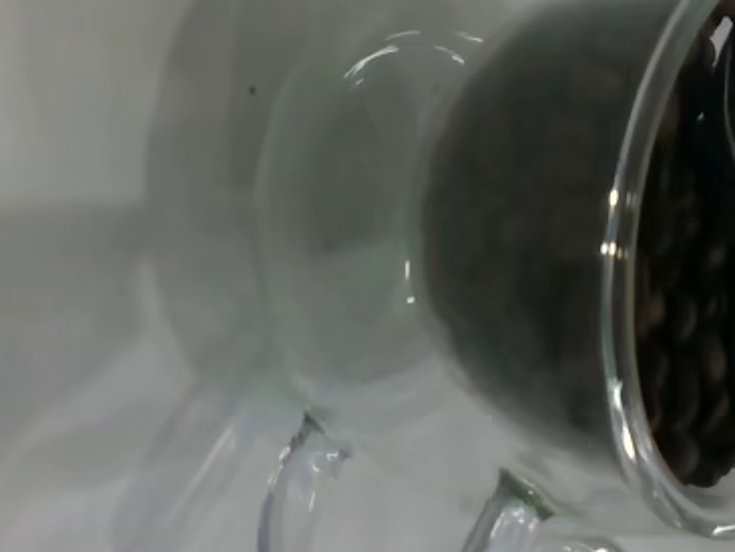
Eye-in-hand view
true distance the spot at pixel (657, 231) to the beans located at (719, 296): 0.015 metres
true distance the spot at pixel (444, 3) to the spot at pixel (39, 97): 0.091 metres
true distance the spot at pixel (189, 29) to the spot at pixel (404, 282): 0.065 metres
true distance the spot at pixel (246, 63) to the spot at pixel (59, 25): 0.035 metres
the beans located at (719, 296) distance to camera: 0.170 metres
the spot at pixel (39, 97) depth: 0.180 metres
